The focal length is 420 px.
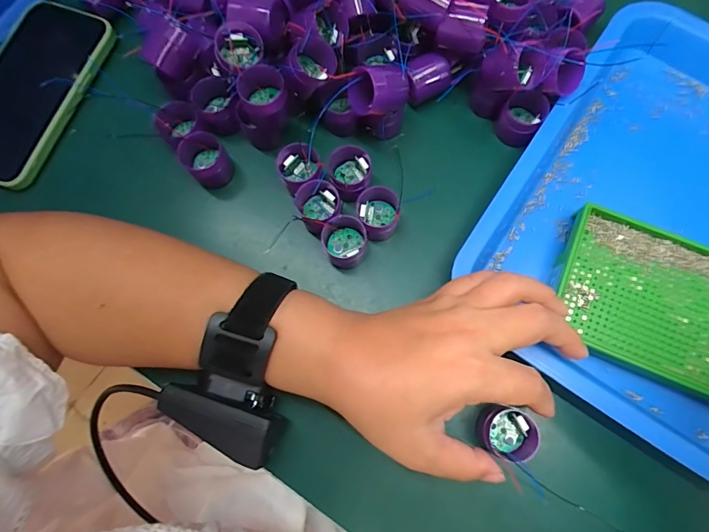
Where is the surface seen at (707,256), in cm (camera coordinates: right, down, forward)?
(22.9, -0.6, 26.2)

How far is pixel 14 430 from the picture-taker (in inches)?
7.53

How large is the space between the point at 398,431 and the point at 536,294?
10.5cm

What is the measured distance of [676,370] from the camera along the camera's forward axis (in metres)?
0.25

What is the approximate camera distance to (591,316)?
259 millimetres

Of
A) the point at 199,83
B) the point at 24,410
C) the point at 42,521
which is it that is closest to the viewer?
the point at 24,410

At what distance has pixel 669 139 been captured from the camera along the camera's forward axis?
0.982ft

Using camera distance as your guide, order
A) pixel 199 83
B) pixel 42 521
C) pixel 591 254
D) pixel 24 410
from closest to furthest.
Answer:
pixel 24 410 < pixel 42 521 < pixel 591 254 < pixel 199 83

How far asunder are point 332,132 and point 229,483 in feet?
0.96

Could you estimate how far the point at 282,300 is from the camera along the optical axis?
0.761 ft

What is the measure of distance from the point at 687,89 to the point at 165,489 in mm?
534

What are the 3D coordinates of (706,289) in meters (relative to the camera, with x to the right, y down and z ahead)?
(0.228, 0.015, 0.261)

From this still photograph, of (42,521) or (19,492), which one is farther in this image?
(42,521)

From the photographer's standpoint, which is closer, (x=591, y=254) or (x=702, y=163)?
(x=591, y=254)

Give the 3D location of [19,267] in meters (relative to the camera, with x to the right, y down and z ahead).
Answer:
(-0.176, 0.001, 0.228)

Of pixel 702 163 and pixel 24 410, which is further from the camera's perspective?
pixel 702 163

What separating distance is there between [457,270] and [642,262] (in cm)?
12.3

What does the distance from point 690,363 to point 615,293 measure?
0.06m

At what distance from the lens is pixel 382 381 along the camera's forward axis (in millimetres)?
208

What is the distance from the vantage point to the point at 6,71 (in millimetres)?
355

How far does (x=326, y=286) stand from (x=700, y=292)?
24.5 centimetres

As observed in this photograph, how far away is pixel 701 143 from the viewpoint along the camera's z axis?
0.987ft

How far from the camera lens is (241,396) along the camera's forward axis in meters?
0.24
